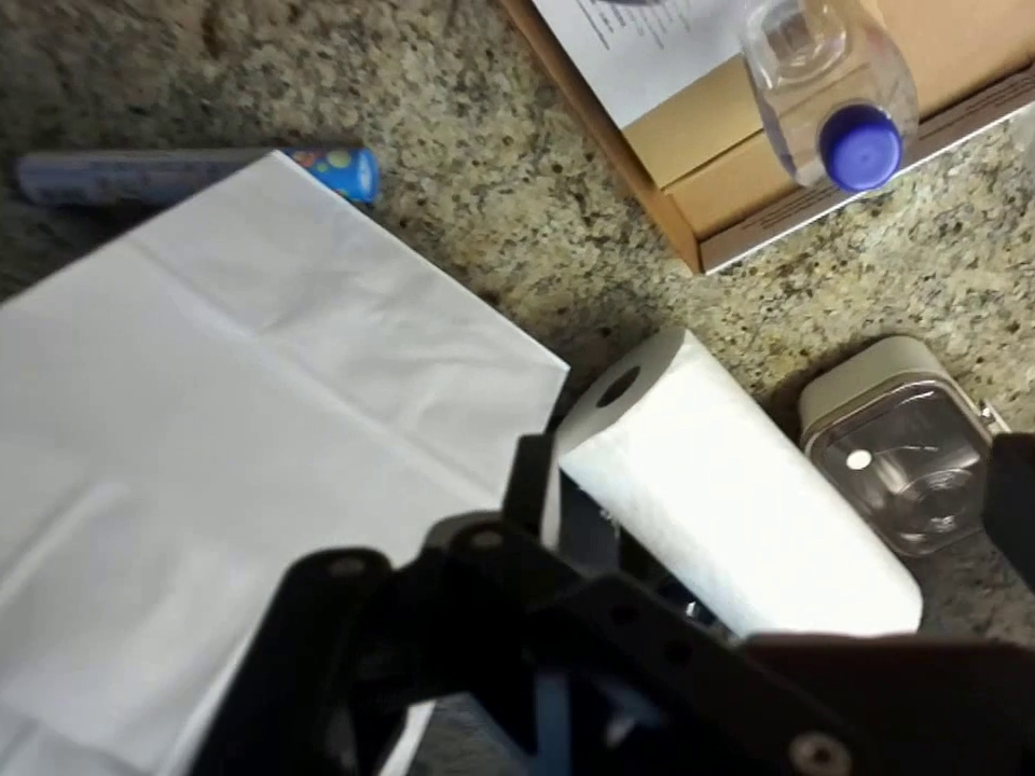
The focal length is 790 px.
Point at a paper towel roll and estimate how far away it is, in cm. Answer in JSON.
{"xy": [731, 497], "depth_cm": 54.6}
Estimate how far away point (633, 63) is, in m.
0.461
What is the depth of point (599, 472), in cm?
53.8
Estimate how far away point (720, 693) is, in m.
0.078
